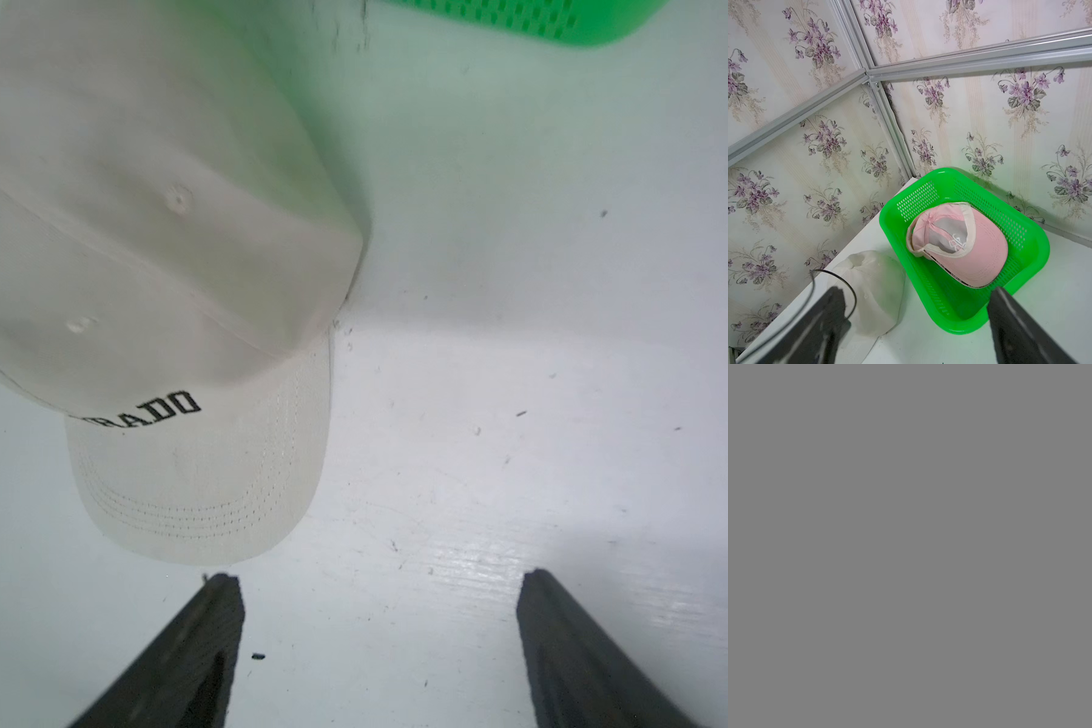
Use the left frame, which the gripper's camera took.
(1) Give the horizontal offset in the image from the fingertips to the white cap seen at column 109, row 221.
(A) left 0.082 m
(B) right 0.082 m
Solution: A
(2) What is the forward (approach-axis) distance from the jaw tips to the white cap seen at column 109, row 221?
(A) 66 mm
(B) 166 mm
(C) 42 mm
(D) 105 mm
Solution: A
